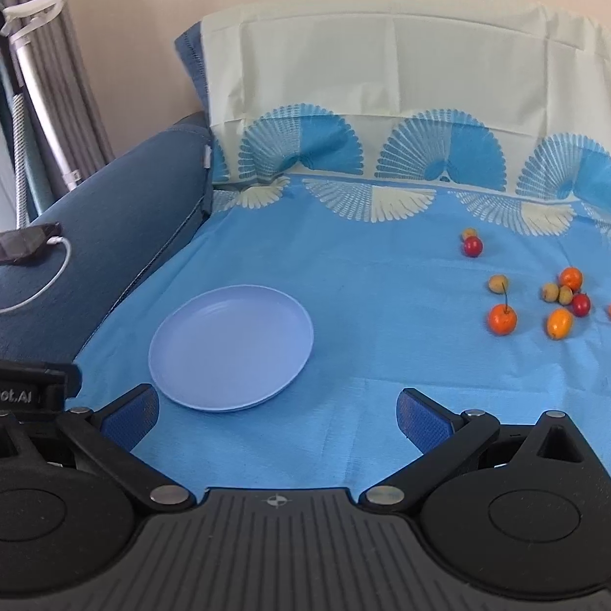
Find the true width of the empty pale blue plate at column 231, row 345. Give it in m.
Answer: 0.191 m
Nearer to camera: the black phone at column 16, row 244, or the white stand at column 37, row 104?
Answer: The black phone
dist the empty pale blue plate at column 231, row 345 to the white stand at column 37, row 104 (m)?
Answer: 0.758 m
